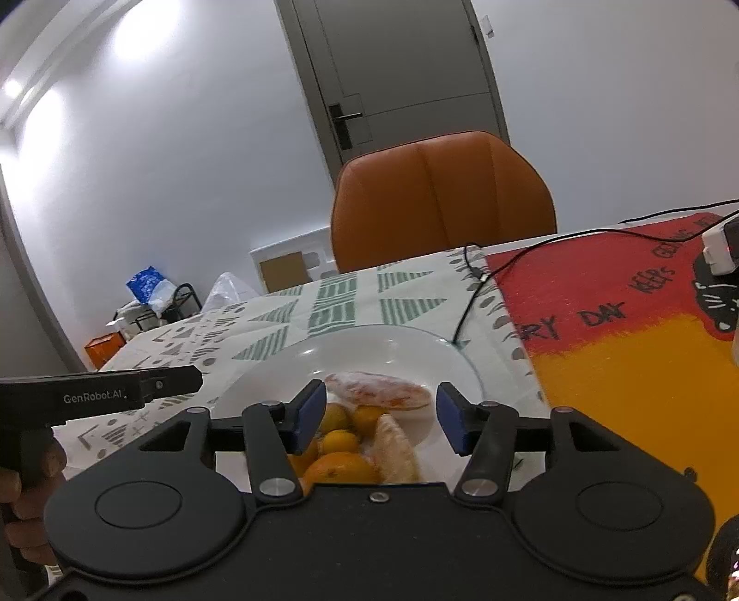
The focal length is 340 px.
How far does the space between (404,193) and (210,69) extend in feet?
4.780

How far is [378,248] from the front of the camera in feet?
2.285

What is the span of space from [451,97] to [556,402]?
159.8 cm

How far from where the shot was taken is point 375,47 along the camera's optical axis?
1.289 metres

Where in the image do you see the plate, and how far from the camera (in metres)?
(370, 352), 0.283 metres

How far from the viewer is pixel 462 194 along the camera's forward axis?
0.719 meters

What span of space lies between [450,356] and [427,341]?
0.027 meters

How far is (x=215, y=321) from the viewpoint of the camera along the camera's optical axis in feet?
1.686

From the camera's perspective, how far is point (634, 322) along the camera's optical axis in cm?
25.6

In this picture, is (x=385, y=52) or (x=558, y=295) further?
(x=385, y=52)

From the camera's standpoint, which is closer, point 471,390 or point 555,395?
point 471,390

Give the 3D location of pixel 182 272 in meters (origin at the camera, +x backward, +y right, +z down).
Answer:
(-1.832, -1.185, -0.195)

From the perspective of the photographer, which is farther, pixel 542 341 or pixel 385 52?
pixel 385 52

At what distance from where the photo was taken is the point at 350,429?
22.5 cm

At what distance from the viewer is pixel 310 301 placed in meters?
0.465

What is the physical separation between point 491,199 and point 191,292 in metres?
1.768

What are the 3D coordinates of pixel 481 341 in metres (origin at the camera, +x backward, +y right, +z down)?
(-0.284, 0.086, 0.031)

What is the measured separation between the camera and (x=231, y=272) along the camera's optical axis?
182.6cm
